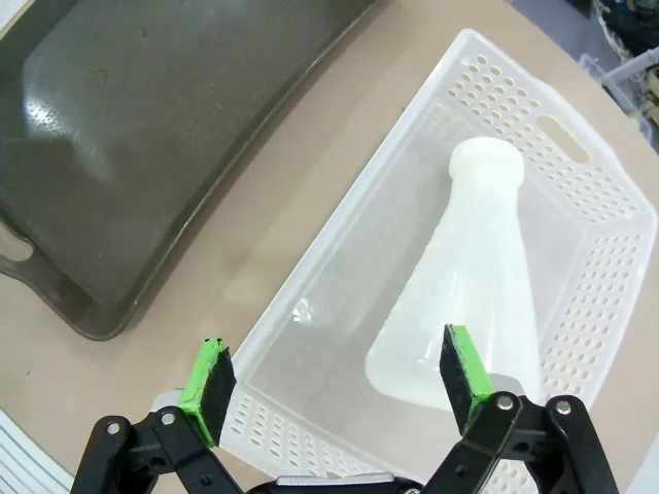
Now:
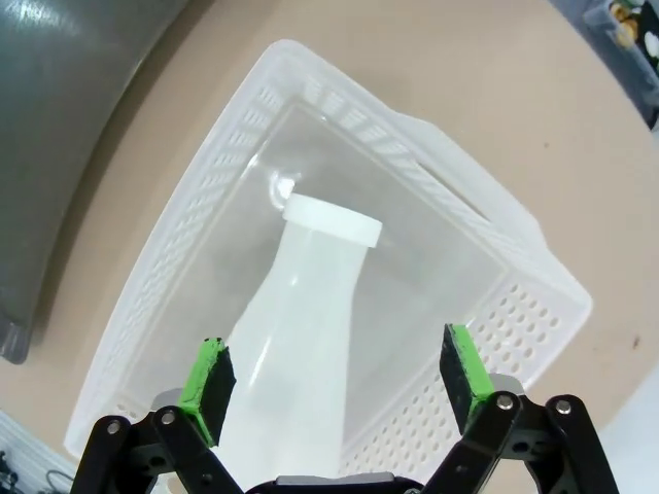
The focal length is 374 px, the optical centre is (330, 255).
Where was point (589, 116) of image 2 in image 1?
[604, 128]
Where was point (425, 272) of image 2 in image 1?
[535, 234]
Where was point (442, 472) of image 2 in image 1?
on the gripper
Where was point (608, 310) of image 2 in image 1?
[651, 274]
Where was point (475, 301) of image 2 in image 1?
[570, 260]
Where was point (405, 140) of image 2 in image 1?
[537, 101]
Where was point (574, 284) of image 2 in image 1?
[642, 199]
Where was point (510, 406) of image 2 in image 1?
on the gripper
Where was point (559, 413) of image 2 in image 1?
on the gripper
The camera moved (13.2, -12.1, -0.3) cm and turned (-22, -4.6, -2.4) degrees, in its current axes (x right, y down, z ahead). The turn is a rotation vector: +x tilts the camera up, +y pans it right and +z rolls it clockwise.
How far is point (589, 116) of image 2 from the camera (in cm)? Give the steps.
Match in image 1: (604, 128)
Lens distortion: too large to triangulate
Estimated depth: about 21.5 cm
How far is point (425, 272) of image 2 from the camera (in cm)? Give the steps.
Match in image 1: (535, 234)
Lens distortion: too large to triangulate
Estimated depth: about 24.3 cm
